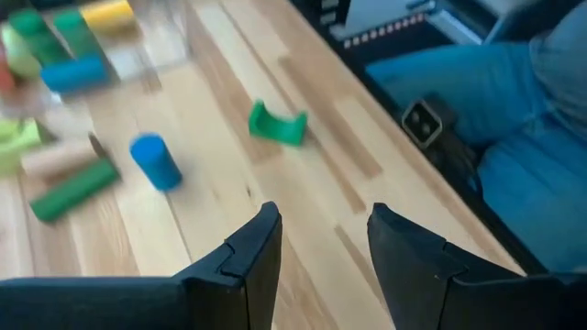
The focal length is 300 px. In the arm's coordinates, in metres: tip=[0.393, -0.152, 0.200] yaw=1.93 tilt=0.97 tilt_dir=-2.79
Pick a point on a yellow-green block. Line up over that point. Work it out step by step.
Yellow-green block: at (21, 136)
Going straight down, the gripper lands at: (306, 310)
Gap right in the picture ~ -0.282 m
Gap up in the picture ~ 0.145 m
Picture right, in the arm's axes = (cos(yaw), sin(yaw)) = (cos(1.93), sin(1.93)) = (-0.352, 0.936)
Picture up, in the arm's axes = (-sin(yaw), cos(yaw)) = (-0.936, -0.352)
Move = gap right * picture right + gap up * picture up = -0.282 * (-0.352, 0.936) + 0.145 * (-0.936, -0.352) = (-0.036, -0.315) m
Goal = tip + move = (0.393, -0.152) + (-0.036, -0.315) = (0.357, -0.467) m
Length of the move = sqrt((-0.036)**2 + (-0.315)**2) = 0.317 m
Lined up to begin with (within 0.02 m)? 0.317 >= 0.02, so no
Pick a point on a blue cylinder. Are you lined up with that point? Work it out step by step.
Blue cylinder: at (151, 156)
Going straight down, the gripper lands at: (306, 310)
Gap right in the picture ~ -0.134 m
Gap up in the picture ~ 0.107 m
Picture right, in the arm's axes = (cos(yaw), sin(yaw)) = (cos(1.93), sin(1.93)) = (-0.352, 0.936)
Picture up, in the arm's axes = (-sin(yaw), cos(yaw)) = (-0.936, -0.352)
Move = gap right * picture right + gap up * picture up = -0.134 * (-0.352, 0.936) + 0.107 * (-0.936, -0.352) = (-0.053, -0.163) m
Goal = tip + move = (0.393, -0.152) + (-0.053, -0.163) = (0.340, -0.315) m
Length of the move = sqrt((-0.053)**2 + (-0.163)**2) = 0.171 m
Lined up (within 0.02 m)? 0.171 >= 0.02, so no
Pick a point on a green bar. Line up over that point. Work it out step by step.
Green bar: at (74, 191)
Going straight down, the gripper lands at: (306, 310)
Gap right in the picture ~ -0.223 m
Gap up in the picture ~ 0.098 m
Picture right, in the arm's axes = (cos(yaw), sin(yaw)) = (cos(1.93), sin(1.93)) = (-0.352, 0.936)
Picture up, in the arm's axes = (-sin(yaw), cos(yaw)) = (-0.936, -0.352)
Move = gap right * picture right + gap up * picture up = -0.223 * (-0.352, 0.936) + 0.098 * (-0.936, -0.352) = (-0.013, -0.243) m
Goal = tip + move = (0.393, -0.152) + (-0.013, -0.243) = (0.380, -0.395) m
Length of the move = sqrt((-0.013)**2 + (-0.243)**2) = 0.243 m
Lined up to begin with (within 0.02 m)? 0.243 >= 0.02, so no
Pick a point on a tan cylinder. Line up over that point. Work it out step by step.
Tan cylinder: at (58, 159)
Going straight down, the gripper lands at: (306, 310)
Gap right in the picture ~ -0.242 m
Gap up in the picture ~ 0.125 m
Picture right, in the arm's axes = (cos(yaw), sin(yaw)) = (cos(1.93), sin(1.93)) = (-0.352, 0.936)
Picture up, in the arm's axes = (-sin(yaw), cos(yaw)) = (-0.936, -0.352)
Move = gap right * picture right + gap up * picture up = -0.242 * (-0.352, 0.936) + 0.125 * (-0.936, -0.352) = (-0.032, -0.271) m
Goal = tip + move = (0.393, -0.152) + (-0.032, -0.271) = (0.361, -0.423) m
Length of the move = sqrt((-0.032)**2 + (-0.271)**2) = 0.273 m
Lined up to begin with (within 0.02 m)? 0.273 >= 0.02, so no
